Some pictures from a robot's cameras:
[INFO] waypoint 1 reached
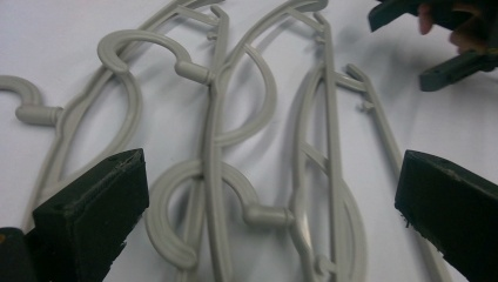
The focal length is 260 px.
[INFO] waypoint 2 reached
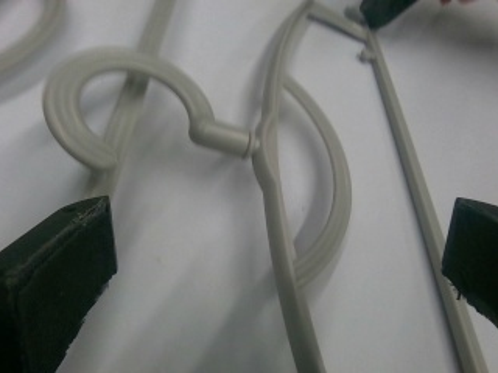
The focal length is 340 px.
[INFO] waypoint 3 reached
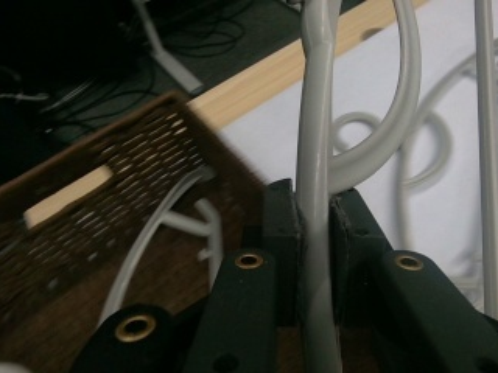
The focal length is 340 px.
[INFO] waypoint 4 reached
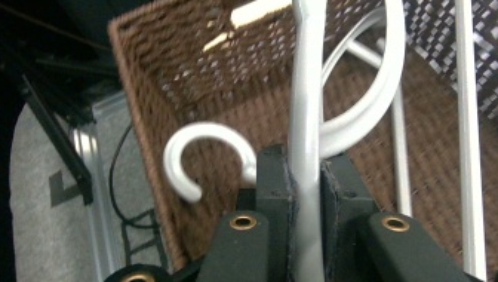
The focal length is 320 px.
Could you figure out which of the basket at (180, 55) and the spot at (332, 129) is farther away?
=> the basket at (180, 55)
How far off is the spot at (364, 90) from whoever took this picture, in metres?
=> about 0.304 m
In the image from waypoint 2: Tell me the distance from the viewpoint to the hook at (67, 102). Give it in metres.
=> about 0.133 m
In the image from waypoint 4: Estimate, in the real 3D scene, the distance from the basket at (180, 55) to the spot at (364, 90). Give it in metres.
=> about 0.174 m
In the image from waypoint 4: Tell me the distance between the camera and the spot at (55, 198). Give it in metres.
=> about 1.069 m
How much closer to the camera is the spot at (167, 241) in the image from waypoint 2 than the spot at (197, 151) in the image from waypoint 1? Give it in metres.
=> 0.050 m
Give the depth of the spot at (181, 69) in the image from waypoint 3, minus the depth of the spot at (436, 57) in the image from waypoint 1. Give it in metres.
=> 1.261 m
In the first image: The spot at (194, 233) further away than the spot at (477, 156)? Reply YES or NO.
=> NO
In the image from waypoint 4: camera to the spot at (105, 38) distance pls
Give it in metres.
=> about 1.132 m
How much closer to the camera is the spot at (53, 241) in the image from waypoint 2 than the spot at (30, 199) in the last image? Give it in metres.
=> 1.017 m
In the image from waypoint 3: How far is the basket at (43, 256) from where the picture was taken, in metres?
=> about 0.321 m
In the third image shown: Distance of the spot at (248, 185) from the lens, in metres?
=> about 0.261 m
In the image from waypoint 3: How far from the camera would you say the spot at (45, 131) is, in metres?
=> about 1.402 m
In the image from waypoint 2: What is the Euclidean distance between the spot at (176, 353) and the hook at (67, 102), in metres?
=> about 0.105 m
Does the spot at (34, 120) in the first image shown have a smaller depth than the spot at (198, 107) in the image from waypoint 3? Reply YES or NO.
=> YES
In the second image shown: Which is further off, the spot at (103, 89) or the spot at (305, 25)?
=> the spot at (305, 25)
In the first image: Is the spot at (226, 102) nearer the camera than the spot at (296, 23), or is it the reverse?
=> the spot at (226, 102)
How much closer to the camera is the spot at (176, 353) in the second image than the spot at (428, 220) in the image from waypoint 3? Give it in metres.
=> 0.200 m
